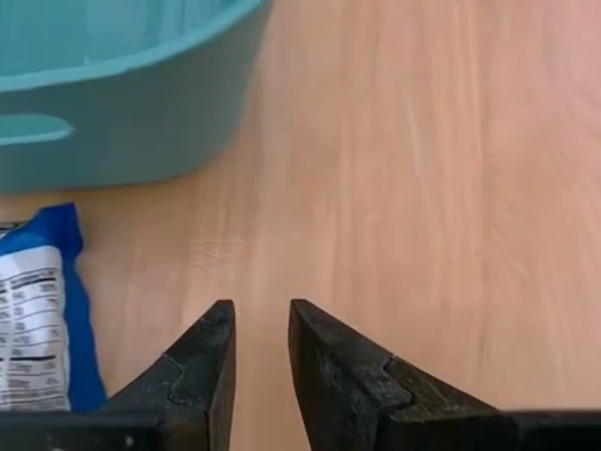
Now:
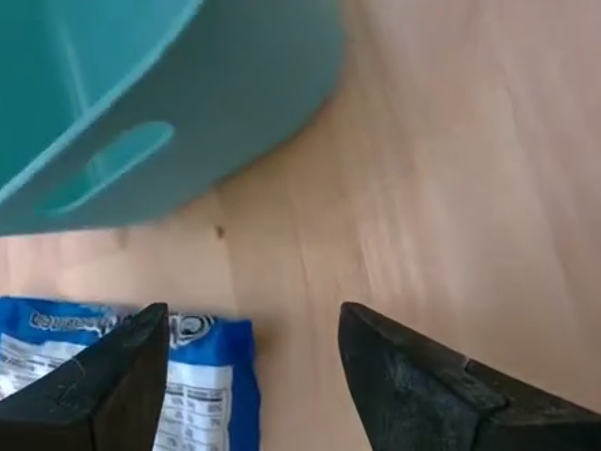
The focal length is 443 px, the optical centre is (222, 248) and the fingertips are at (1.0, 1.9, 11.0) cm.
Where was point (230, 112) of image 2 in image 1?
[128, 140]
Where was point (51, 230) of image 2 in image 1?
out of view
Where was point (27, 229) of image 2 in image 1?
out of view
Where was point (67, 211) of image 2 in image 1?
out of view
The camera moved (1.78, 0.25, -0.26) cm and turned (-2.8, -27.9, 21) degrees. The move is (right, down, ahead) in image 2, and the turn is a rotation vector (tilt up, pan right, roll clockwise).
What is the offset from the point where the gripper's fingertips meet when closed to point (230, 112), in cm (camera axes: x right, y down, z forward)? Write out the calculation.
Match in image 1: (128, 140)
Lens distortion: small
With the camera's turn undone = (128, 140) rotated by (2.8, 27.9, -21) degrees = (306, 119)
Disparity in x = 306 - 230 = 76 px
Pixels from centre = 306 - 222 = 84 px
Depth = (focal length * move right - pixels from centre * move ahead) / disparity = (443 * 1.78 - 84 * (-0.26)) / 76 = (788.54 - (-21.84)) / 76 = 810.38 / 76 = 10.7 cm
Right of the camera = (x - centre x) * depth / focal length = (230 - 222) * 10.7 / 443 = 0.2 cm
Down from the camera = (y - centre y) * depth / focal length = (112 - 248) * 10.7 / 443 = -3.3 cm
Offset = (right, down, depth) - fingertips = (0.2, -3.3, 10.7) - (1.0, 1.9, 11.0) = (-0.8, -5.2, -0.3) cm
Is that point where the fingertips would close? no
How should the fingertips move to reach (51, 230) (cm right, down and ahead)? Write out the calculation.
Match in image 1: out of view, so can't triangulate
Depth: about 13.2 cm
Right of the camera = (x - centre x) * depth / focal length = (51 - 222) * 13.2 / 443 = -5.1 cm
Down from the camera = (y - centre y) * depth / focal length = (230 - 248) * 13.2 / 443 = -0.5 cm
Offset = (right, down, depth) - fingertips = (-5.1, -0.5, 13.2) - (1.0, 1.9, 11.0) = (-6.1, -2.4, 2.2) cm
Is that point where the fingertips would close? no
